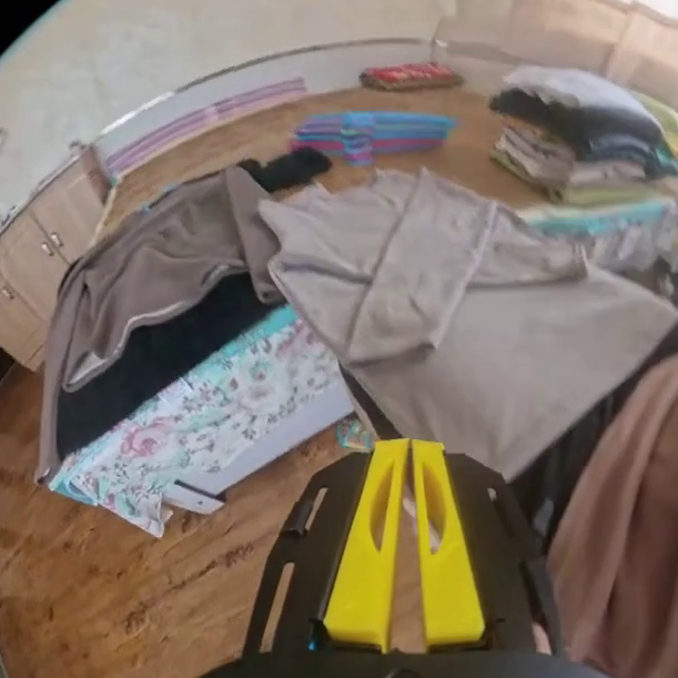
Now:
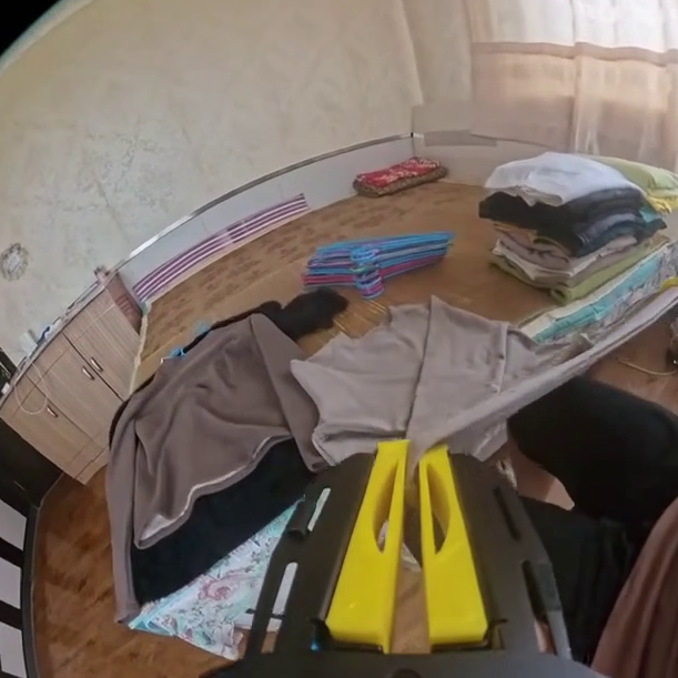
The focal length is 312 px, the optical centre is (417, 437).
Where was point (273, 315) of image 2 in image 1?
[250, 168]
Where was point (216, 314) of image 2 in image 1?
[190, 176]
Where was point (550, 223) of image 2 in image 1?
[562, 123]
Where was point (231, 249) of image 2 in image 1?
[216, 124]
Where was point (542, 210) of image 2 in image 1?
[556, 109]
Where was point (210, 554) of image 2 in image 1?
[137, 393]
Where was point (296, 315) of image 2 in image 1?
[274, 171]
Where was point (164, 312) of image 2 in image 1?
[135, 182]
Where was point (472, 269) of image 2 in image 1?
[470, 159]
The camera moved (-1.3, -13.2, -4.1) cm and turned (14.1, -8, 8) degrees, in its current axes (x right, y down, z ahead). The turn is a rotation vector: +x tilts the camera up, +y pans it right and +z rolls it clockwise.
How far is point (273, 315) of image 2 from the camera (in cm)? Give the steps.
In image 1: (250, 168)
Lens distortion: too large to triangulate
Depth: about 86.5 cm
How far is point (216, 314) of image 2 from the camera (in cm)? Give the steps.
In image 1: (190, 176)
Lens distortion: too large to triangulate
Depth: about 118.2 cm
